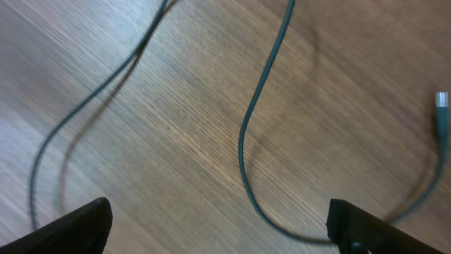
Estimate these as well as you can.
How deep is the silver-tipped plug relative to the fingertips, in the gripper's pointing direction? 12.9 cm
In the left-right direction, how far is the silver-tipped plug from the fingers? 19.8 cm to the right
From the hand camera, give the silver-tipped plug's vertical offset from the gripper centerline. 1.2 cm up
